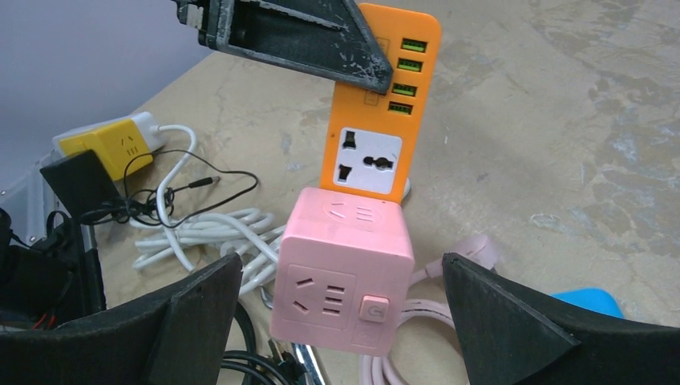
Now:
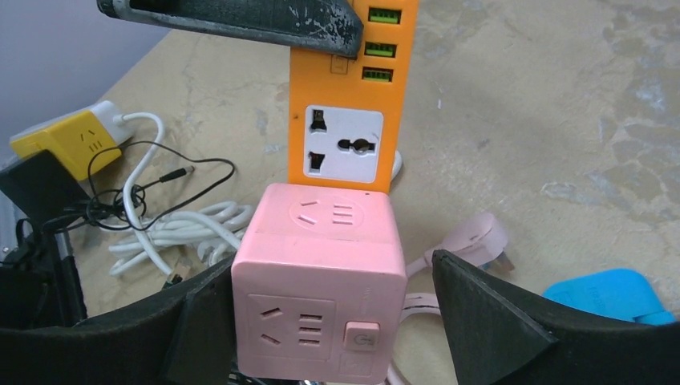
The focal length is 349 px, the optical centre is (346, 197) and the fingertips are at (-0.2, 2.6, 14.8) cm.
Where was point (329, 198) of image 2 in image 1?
[353, 202]
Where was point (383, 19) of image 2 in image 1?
[408, 67]
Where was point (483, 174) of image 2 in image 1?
[481, 202]
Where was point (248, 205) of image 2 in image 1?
[270, 213]
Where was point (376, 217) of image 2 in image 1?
[391, 218]
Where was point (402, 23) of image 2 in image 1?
[423, 71]
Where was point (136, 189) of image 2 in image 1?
[168, 192]
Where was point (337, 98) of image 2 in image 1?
[367, 123]
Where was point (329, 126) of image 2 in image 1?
[358, 145]
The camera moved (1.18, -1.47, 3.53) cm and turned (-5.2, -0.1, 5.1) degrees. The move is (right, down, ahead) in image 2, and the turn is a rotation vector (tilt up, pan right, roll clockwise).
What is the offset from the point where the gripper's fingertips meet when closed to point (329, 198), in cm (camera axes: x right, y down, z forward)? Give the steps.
Match in image 1: (353, 202)
Lens distortion: small
With the camera's turn undone = (353, 202) rotated by (5.2, 0.1, -5.1) degrees = (353, 170)
Disparity in y = 170 - 198 = -28 px
Pixels from centre = 170 - 197 = -27 px
Depth = (focal length * move down - pixels from centre * move ahead) / disparity = (349 * (-1.47) - (-27) * 3.53) / (-28) = (-513.03 - (-95.31)) / (-28) = -417.72 / (-28) = 14.9 cm
Right of the camera = (x - centre x) * depth / focal length = (329 - 346) * 14.9 / 349 = -0.7 cm
Down from the camera = (y - centre y) * depth / focal length = (198 - 197) * 14.9 / 349 = 0.0 cm
From the fingertips = (right, down, depth) - fingertips = (-0.7, 0.0, 14.9) - (-0.2, 2.6, 14.8) = (-0.5, -2.6, 0.1) cm
Between the fingers? no
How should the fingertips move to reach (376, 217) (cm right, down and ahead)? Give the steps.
Match in image 1: (391, 218)
Lens distortion: small
With the camera's turn undone = (391, 218) rotated by (5.2, 0.1, -5.1) degrees = (392, 182)
Disparity in y = 182 - 217 = -35 px
Pixels from centre = 182 - 197 = -15 px
Depth = (focal length * move down - pixels from centre * move ahead) / disparity = (349 * (-1.47) - (-15) * 3.53) / (-35) = (-513.03 - (-52.95)) / (-35) = -460.08 / (-35) = 13.1 cm
Right of the camera = (x - centre x) * depth / focal length = (376 - 346) * 13.1 / 349 = 1.1 cm
Down from the camera = (y - centre y) * depth / focal length = (217 - 197) * 13.1 / 349 = 0.8 cm
From the fingertips = (right, down, depth) - fingertips = (1.1, 0.8, 13.1) - (-0.2, 2.6, 14.8) = (1.3, -1.8, -1.7) cm
Between the fingers? no
